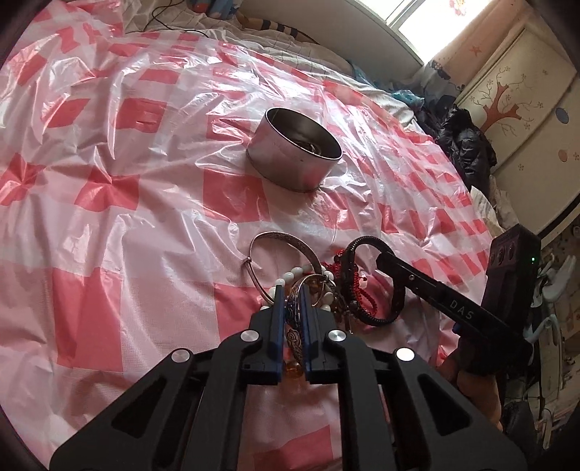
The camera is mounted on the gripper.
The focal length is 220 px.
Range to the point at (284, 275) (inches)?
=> 6.5 in.
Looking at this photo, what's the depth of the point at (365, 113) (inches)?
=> 23.4 in.
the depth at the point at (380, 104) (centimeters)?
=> 73.7 cm.
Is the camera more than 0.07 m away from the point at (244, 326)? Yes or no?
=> Yes.
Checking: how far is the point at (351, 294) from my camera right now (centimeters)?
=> 16.3 cm.
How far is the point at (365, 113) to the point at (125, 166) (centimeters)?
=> 67.0 cm.
